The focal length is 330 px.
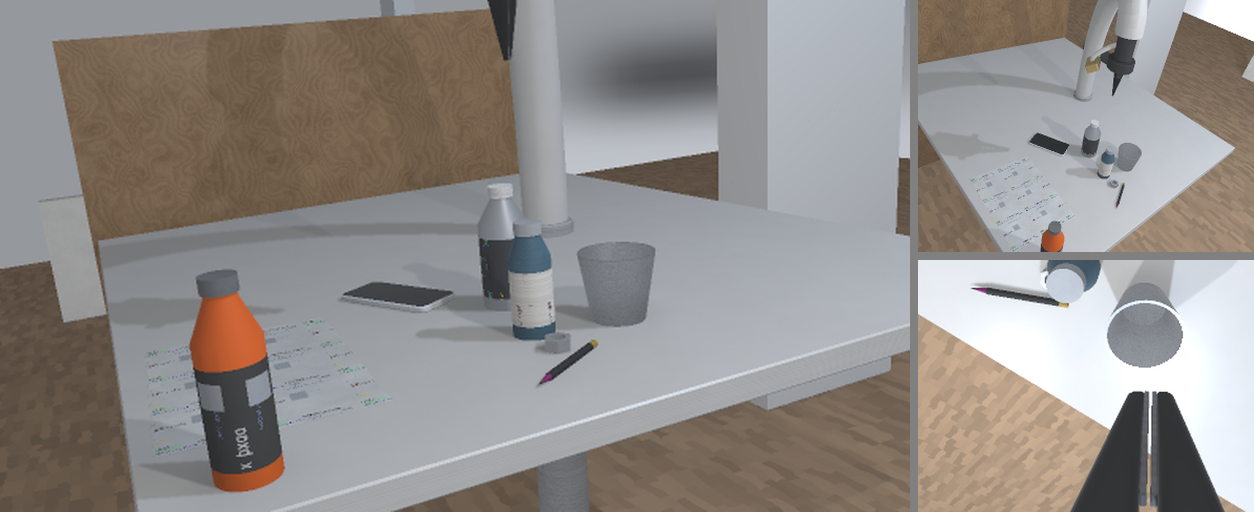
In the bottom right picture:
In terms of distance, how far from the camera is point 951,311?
0.44 m

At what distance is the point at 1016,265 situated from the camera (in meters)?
0.39

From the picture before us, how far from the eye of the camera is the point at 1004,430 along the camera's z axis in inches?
61.95

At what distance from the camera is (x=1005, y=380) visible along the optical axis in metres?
1.39

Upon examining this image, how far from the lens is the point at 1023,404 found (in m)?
1.47

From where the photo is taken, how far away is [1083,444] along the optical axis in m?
1.58

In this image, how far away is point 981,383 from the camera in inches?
55.80

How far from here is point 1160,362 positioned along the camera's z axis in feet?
1.18
